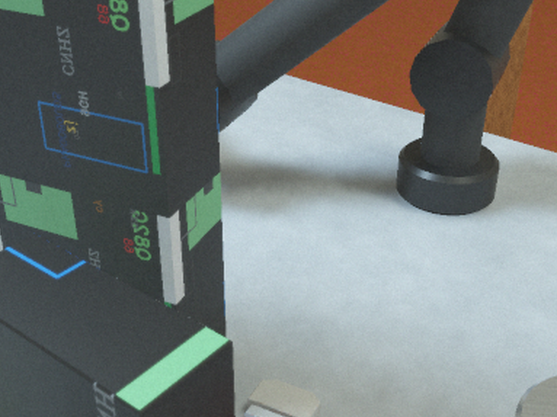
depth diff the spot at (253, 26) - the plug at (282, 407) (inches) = 5
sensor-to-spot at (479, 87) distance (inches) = 22
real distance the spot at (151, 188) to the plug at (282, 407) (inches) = 6
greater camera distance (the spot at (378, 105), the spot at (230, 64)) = spot at (378, 105)
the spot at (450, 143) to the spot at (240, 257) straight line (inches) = 7
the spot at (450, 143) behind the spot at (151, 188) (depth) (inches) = 9
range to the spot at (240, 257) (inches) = 23
